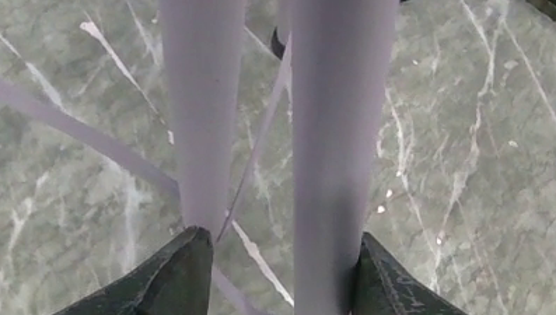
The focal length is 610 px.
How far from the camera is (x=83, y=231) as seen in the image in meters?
0.304

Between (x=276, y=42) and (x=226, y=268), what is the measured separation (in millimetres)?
136

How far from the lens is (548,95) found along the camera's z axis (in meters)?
0.368

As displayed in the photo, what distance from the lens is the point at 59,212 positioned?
306 millimetres

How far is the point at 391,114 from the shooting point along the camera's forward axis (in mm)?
350

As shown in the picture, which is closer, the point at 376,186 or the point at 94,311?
the point at 94,311

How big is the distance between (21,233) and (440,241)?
0.215m

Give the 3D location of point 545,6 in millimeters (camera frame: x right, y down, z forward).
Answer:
(167, -94, 371)

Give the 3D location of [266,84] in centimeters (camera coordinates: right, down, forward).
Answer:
(-0.6, -4.1, 34.8)

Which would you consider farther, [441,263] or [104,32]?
[104,32]

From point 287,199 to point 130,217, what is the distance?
0.081 meters

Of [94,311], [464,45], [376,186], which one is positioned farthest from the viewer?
[464,45]

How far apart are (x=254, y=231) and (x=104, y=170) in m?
0.084

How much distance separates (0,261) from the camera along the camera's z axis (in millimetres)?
294

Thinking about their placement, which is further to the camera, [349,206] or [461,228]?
[461,228]

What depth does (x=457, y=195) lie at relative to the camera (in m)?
0.334

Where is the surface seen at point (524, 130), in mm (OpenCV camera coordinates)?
(148, -16, 355)

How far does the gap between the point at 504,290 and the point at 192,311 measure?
24.3cm

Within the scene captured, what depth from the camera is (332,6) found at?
9.1 centimetres

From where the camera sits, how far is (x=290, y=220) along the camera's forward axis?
31.9 cm

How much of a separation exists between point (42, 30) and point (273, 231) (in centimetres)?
17.2

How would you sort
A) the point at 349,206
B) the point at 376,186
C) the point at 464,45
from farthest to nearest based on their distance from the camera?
the point at 464,45
the point at 376,186
the point at 349,206

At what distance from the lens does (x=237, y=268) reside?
0.306 metres
